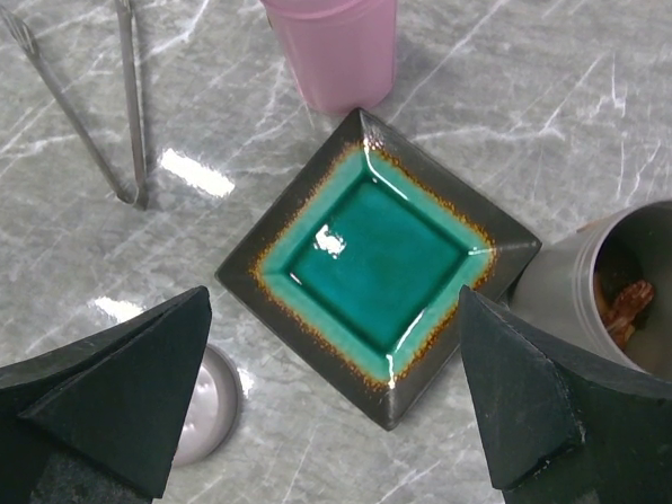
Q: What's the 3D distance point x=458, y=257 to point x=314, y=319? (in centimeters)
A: roughly 13.8 cm
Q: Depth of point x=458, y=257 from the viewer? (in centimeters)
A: roughly 38.9 cm
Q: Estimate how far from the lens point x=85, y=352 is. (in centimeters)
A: roughly 9.2 cm
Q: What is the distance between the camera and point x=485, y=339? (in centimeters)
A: roughly 11.8 cm
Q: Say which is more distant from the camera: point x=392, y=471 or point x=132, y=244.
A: point x=132, y=244
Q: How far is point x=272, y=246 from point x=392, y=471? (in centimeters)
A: roughly 22.3 cm
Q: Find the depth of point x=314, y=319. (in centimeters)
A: roughly 39.4 cm
